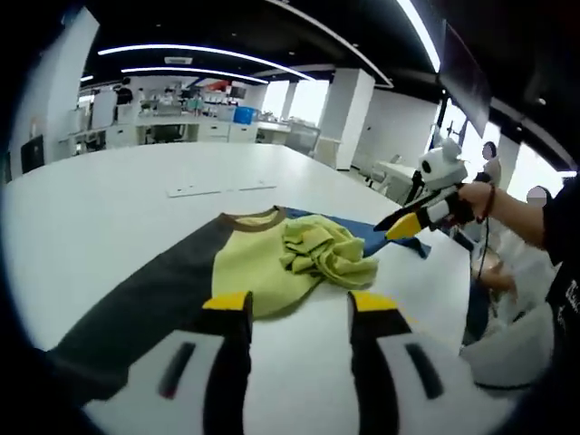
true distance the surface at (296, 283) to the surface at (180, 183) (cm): 39
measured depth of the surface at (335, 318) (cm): 21
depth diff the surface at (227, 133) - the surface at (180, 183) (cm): 175
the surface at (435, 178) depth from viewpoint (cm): 24
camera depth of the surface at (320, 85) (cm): 502
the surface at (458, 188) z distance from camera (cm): 22
